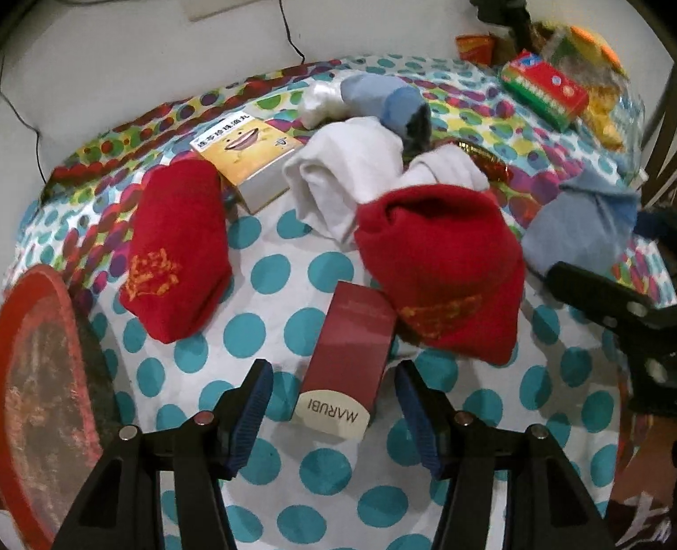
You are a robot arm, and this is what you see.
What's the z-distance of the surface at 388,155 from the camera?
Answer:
approx. 5.2 inches
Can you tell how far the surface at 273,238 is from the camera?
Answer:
approx. 6.3 inches
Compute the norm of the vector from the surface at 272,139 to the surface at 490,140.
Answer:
approx. 7.3 inches
